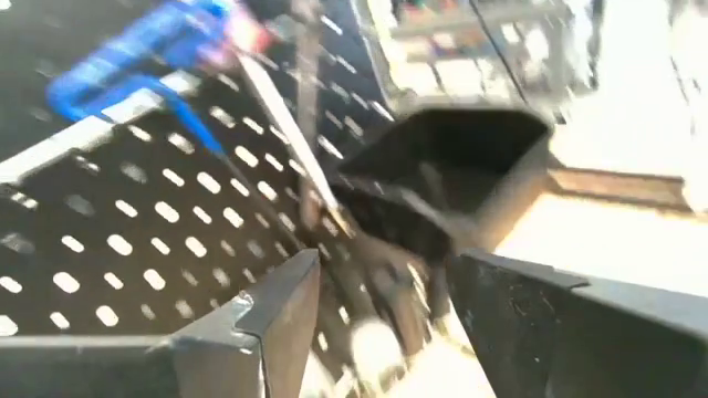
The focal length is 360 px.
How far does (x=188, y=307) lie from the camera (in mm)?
192

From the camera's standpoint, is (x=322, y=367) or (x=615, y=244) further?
(x=615, y=244)

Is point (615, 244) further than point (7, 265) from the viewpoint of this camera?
Yes

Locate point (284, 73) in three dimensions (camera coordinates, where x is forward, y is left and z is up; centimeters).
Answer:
(19.4, 3.9, 7.0)

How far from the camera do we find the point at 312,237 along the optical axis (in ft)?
0.764

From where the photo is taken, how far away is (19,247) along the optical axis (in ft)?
0.471

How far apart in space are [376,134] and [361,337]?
0.427 ft

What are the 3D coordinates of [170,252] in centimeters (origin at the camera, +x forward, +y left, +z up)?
(18.2, 9.5, -2.6)

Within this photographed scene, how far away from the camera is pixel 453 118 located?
0.240 meters

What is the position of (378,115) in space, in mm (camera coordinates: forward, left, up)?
(252, -15, 61)

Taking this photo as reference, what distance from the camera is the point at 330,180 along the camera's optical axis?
200 millimetres

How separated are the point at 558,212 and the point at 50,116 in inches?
21.32

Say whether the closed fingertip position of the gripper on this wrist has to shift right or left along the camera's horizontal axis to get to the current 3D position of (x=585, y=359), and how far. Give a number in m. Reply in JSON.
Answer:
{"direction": "right", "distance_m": 0.025}

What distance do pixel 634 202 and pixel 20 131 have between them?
0.592 m

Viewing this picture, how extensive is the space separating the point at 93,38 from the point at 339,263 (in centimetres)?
16.9

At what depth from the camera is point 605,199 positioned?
48.5 cm

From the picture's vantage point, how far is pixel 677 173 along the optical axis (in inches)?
18.21

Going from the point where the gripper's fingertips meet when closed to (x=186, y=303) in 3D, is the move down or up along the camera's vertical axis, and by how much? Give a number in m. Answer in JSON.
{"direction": "down", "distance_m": 0.035}

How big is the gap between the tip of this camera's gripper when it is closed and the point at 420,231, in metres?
0.070

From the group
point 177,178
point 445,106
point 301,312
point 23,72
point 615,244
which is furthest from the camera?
point 615,244

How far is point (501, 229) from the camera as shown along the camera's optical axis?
17.4cm

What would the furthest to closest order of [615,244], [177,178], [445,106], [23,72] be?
[615,244]
[445,106]
[177,178]
[23,72]

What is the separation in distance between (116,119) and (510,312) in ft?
0.561

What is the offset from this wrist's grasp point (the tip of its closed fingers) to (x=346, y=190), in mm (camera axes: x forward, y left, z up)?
(84, 16, 25)

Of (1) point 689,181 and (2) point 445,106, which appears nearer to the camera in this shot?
(2) point 445,106

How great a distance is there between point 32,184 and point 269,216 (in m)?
0.108

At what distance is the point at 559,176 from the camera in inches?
21.21
